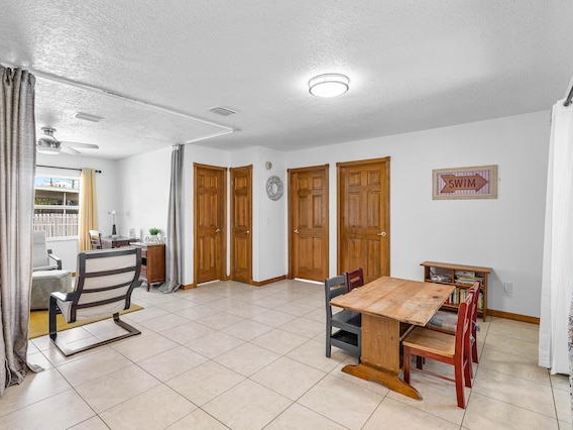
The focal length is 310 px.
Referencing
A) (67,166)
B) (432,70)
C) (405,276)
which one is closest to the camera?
(432,70)

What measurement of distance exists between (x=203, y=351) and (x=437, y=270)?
331 centimetres

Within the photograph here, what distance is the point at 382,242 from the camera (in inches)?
195

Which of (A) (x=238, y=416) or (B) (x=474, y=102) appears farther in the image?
(B) (x=474, y=102)

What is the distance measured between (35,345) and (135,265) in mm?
1208

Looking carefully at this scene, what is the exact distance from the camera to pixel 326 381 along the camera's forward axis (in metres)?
2.45

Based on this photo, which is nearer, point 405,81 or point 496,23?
point 496,23

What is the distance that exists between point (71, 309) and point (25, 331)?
0.41m

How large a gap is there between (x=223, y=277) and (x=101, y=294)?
3.08 metres

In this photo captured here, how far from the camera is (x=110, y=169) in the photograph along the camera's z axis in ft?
22.4

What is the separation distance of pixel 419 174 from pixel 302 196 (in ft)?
7.09

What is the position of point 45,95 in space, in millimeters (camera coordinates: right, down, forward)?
(-2454, -1218, 3048)

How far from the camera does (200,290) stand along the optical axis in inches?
206

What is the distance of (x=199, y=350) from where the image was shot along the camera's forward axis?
294cm

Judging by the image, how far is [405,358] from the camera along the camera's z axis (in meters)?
2.34

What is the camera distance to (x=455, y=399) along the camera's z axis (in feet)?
7.35

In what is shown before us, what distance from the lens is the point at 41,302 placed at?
395 centimetres

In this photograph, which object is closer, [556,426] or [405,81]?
[556,426]

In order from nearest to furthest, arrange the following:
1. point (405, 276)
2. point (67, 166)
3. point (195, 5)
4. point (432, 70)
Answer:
point (195, 5)
point (432, 70)
point (405, 276)
point (67, 166)

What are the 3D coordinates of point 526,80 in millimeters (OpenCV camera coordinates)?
(2182, -1229, 2876)

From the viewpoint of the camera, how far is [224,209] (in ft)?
19.8

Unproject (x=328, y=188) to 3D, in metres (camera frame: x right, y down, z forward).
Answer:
(0.75, -0.48, 5.54)

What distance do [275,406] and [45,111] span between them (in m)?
3.99
